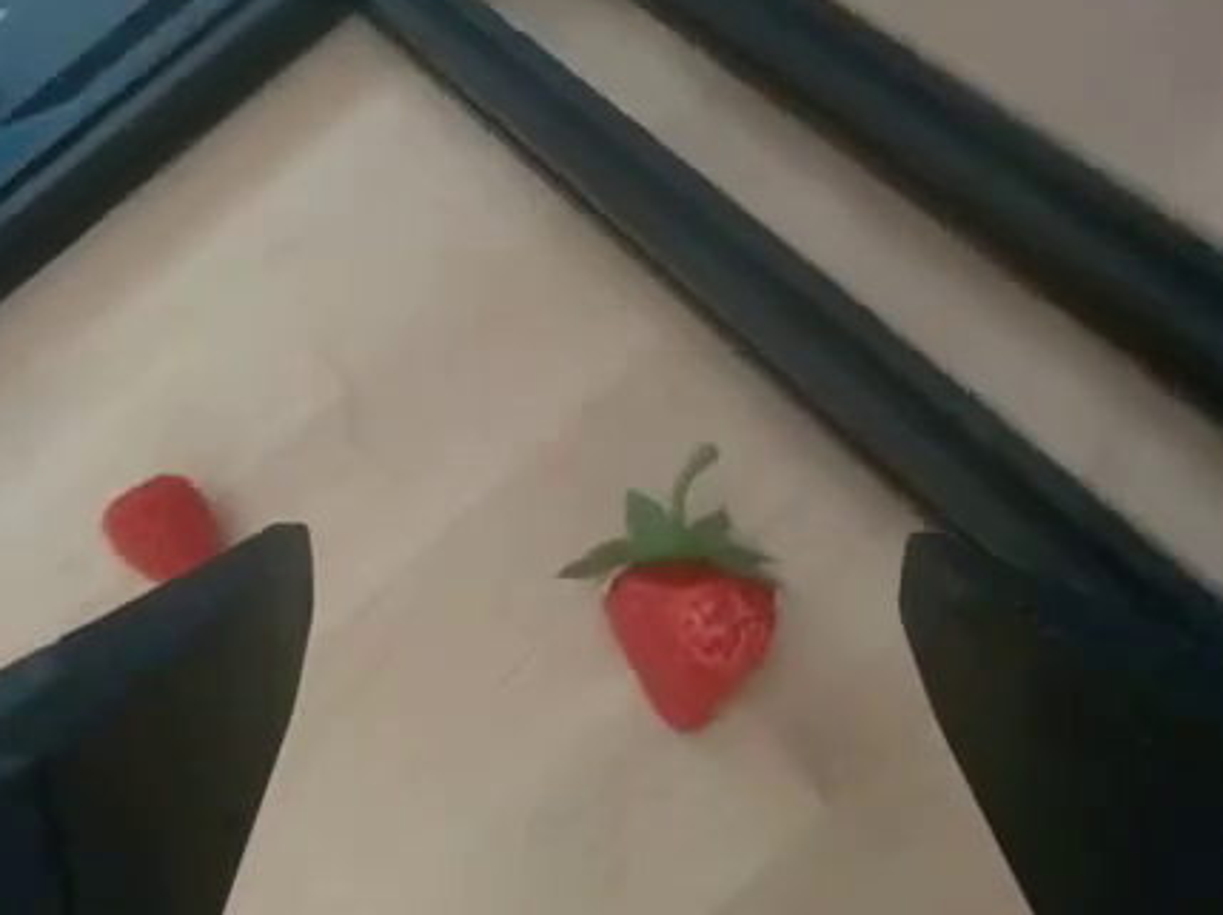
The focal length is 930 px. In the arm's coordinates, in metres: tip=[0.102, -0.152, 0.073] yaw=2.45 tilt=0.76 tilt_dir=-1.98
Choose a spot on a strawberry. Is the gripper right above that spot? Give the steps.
Strawberry: at (688, 619)
Spot straight below the gripper: (696, 644)
Gap right in the image ≈ -0.001 m
Gap up in the image ≈ 0.004 m
Image right, in the arm's axes = (cos(yaw), sin(yaw)) = (cos(2.45), sin(2.45)) = (-0.770, 0.638)
Image up, in the arm's axes = (-sin(yaw), cos(yaw)) = (-0.638, -0.770)
Move = gap right × image right + gap up × image up = -0.001 × (-0.770, 0.638) + 0.004 × (-0.638, -0.770) = (-0.002, -0.004) m
Target = tip + move = (0.102, -0.152) + (-0.002, -0.004) = (0.100, -0.156) m
Length of the move = √((-0.002)² + (-0.004)²) = 0.004 m
Lined up (within 0.02 m)? 0.004 < 0.02, so yes
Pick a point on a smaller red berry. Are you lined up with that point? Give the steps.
Smaller red berry: at (161, 523)
Spot straight below the gripper: (696, 644)
Gap right in the image ≈ -0.127 m
Gap up in the image ≈ 0.033 m
Image right, in the arm's axes = (cos(yaw), sin(yaw)) = (cos(2.45), sin(2.45)) = (-0.770, 0.638)
Image up, in the arm's axes = (-sin(yaw), cos(yaw)) = (-0.638, -0.770)
Move = gap right × image right + gap up × image up = -0.127 × (-0.770, 0.638) + 0.033 × (-0.638, -0.770) = (0.077, -0.106) m
Target = tip + move = (0.102, -0.152) + (0.077, -0.106) = (0.179, -0.258) m
Length of the move = √(0.077² + (-0.106)²) = 0.131 m
Lined up (within 0.02 m)? 0.131 ≥ 0.02, so no
